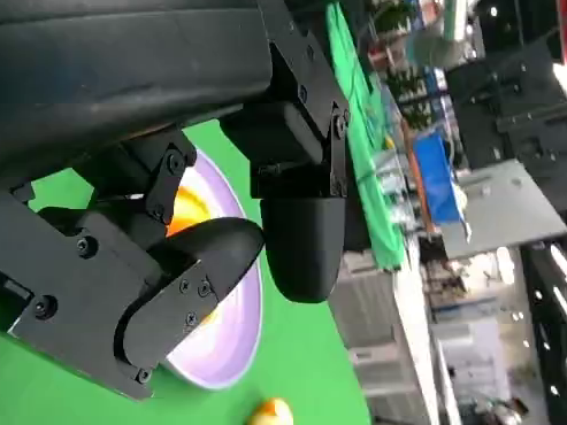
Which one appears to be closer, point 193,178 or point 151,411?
point 151,411

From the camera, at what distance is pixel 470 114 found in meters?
3.165

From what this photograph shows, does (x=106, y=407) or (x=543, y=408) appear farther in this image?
(x=543, y=408)

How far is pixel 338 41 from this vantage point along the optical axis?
1.007 m

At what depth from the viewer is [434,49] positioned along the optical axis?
1.683 metres

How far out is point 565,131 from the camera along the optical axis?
2903 mm

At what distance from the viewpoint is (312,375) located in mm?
594

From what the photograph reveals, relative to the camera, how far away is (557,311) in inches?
172.22

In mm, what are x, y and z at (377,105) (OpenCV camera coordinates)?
(297, -340, 1434)

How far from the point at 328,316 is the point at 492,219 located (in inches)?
51.64

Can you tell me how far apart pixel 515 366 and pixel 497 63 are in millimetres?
3073

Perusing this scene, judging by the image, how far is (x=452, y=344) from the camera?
15.403 ft

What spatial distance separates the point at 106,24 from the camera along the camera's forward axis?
64 millimetres

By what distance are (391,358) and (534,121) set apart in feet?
7.370

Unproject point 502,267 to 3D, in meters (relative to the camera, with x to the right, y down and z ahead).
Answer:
(2.199, 0.553, 4.552)

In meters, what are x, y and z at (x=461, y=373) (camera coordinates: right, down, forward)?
(1.844, 1.681, 4.664)

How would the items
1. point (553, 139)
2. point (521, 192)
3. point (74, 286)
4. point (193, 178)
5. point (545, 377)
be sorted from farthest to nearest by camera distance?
point (545, 377), point (553, 139), point (521, 192), point (193, 178), point (74, 286)

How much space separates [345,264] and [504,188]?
3.689 ft

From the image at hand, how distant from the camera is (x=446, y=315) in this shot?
475.1cm

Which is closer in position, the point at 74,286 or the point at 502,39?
the point at 74,286

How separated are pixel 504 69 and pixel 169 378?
335.6 centimetres

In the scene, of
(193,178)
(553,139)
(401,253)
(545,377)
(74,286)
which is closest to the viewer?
(74,286)

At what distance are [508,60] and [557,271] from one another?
236.7 cm
